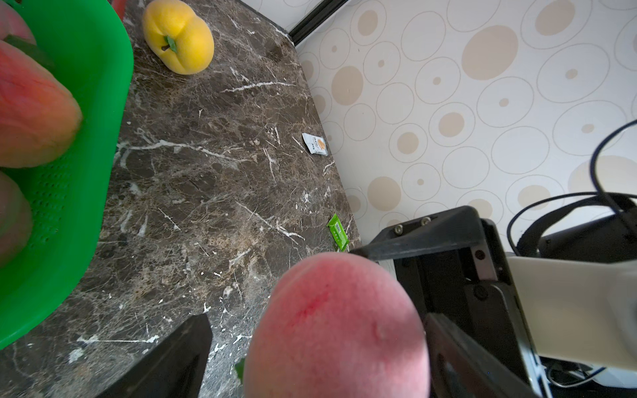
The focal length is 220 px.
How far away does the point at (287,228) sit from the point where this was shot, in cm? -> Somewhere near 44.2 cm.
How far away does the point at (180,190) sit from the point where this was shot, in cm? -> Somewhere near 29.5 cm.
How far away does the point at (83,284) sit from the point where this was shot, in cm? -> Somewhere near 20.2 cm.
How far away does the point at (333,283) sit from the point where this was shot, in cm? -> Somewhere near 7.8 cm.
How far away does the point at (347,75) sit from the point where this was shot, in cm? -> Somewhere near 69.6 cm.
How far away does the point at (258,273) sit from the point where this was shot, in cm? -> Somewhere near 36.0 cm.
